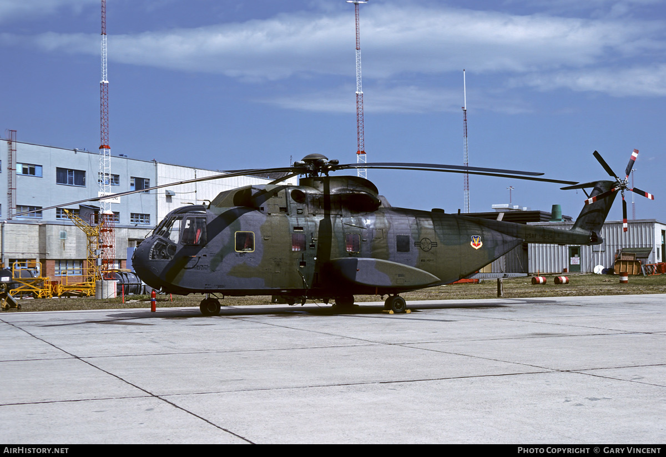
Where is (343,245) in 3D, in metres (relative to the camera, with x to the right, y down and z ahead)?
(0.37, 0.59, 21.20)

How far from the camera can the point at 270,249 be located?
20.3 m

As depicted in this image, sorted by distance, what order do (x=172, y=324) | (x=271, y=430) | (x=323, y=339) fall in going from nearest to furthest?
1. (x=271, y=430)
2. (x=323, y=339)
3. (x=172, y=324)

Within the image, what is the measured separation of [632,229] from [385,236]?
1870 inches

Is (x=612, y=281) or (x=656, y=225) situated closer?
(x=612, y=281)

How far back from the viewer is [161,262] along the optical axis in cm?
1905

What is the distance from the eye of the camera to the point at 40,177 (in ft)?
221

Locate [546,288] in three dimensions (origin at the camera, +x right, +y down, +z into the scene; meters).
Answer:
(13.09, 3.67, 38.12)

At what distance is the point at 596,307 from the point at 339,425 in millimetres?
18607

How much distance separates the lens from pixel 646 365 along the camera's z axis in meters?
9.57

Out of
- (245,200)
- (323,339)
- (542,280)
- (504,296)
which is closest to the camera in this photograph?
(323,339)

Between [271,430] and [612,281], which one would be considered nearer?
[271,430]

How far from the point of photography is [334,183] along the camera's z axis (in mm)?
21375

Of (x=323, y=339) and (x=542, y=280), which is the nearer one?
(x=323, y=339)

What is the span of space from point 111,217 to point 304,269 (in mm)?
46028

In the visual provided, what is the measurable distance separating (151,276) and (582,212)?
18.0m

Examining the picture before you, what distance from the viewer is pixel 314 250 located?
2092 cm

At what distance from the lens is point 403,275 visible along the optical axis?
21453mm

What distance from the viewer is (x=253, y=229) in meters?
20.2

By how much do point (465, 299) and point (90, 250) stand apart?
42.4 metres

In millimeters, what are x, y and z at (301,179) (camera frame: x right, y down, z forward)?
(-1099, -1682, 21469)

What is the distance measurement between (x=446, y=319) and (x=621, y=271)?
40415 mm

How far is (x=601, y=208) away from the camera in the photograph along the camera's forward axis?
26688mm
